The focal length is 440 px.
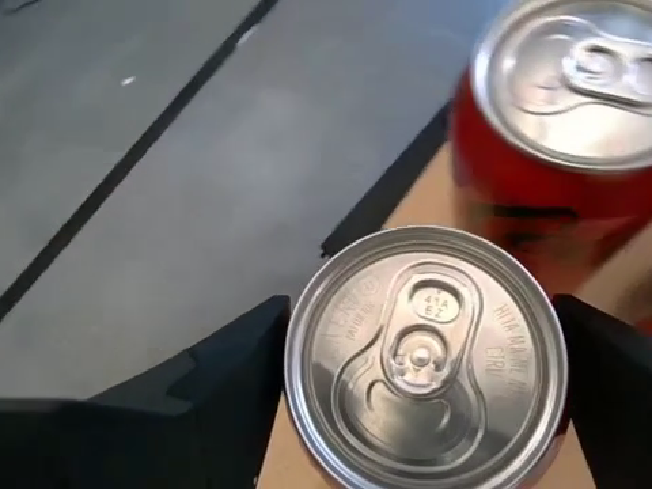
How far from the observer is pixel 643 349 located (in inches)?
2.83

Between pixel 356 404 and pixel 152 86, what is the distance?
6.011 ft

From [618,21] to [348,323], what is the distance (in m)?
0.08

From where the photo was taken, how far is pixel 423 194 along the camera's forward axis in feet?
0.72

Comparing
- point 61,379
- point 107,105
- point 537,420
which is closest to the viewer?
point 537,420

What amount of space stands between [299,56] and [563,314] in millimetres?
1615

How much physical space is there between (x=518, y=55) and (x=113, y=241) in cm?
158.3

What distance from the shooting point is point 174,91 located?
1.65m

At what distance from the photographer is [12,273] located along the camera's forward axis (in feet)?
5.13

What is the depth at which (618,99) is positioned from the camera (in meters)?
0.08

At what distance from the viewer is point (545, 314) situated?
0.276 feet

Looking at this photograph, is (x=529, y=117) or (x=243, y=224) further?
(x=243, y=224)

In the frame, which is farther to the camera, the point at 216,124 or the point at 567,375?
the point at 216,124

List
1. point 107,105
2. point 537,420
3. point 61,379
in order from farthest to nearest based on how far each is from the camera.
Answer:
point 107,105 → point 61,379 → point 537,420

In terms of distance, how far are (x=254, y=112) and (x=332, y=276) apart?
4.973 feet

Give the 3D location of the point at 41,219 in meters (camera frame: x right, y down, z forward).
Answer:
(-0.977, -0.087, 1.610)

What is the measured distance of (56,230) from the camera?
5.171 feet

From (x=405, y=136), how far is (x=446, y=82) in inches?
9.08

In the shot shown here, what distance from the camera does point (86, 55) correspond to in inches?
72.73

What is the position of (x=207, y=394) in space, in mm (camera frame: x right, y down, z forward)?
(-18, 22, 67)

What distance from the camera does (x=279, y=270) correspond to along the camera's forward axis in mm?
1306

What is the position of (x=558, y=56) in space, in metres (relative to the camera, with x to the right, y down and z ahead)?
(0.048, -0.039, 0.087)

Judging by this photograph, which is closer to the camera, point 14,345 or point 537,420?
point 537,420
